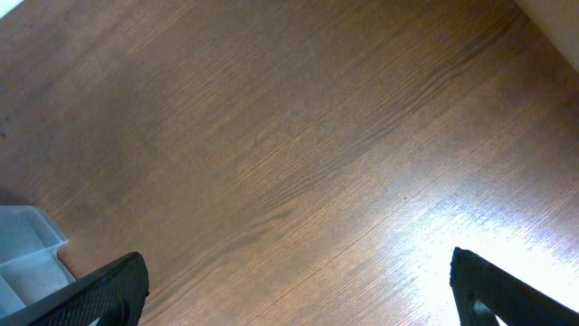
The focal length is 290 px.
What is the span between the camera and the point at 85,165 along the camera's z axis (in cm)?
36.3

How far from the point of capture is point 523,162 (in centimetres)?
34.4

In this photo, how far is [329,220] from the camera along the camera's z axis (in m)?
0.348

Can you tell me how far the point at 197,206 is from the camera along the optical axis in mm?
355

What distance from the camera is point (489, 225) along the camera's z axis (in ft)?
1.120

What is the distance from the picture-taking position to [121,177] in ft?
1.182

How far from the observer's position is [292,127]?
356mm

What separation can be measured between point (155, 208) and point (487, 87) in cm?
42.8

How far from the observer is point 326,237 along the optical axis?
1.140 ft

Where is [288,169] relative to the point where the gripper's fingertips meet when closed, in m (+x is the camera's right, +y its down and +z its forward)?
(0.002, -0.025, 0.259)

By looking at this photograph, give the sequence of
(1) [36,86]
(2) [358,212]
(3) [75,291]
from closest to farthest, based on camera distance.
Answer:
1. (3) [75,291]
2. (2) [358,212]
3. (1) [36,86]

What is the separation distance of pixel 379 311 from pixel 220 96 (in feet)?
1.044

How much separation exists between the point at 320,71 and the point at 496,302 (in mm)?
320

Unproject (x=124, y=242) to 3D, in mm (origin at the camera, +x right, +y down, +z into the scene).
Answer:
(-198, 98, 356)

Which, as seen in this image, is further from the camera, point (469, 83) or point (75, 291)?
point (469, 83)

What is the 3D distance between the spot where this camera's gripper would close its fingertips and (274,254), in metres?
0.265

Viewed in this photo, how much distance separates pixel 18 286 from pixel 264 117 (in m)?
0.299

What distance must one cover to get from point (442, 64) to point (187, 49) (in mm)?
314

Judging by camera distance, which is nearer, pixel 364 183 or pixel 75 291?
pixel 75 291

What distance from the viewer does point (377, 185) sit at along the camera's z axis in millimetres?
349

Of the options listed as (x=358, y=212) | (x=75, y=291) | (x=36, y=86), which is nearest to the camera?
(x=75, y=291)

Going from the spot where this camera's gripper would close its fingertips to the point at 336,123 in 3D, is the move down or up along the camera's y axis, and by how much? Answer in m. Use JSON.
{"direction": "up", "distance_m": 0.081}

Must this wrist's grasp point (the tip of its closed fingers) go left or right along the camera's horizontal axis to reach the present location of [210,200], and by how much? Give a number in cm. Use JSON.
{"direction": "left", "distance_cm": 9.2}

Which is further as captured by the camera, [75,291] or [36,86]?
[36,86]

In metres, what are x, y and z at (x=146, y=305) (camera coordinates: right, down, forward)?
(-0.170, 0.173, 0.351)

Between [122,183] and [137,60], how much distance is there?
6.11 inches

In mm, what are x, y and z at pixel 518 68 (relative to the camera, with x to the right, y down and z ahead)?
(280, -113, 350)
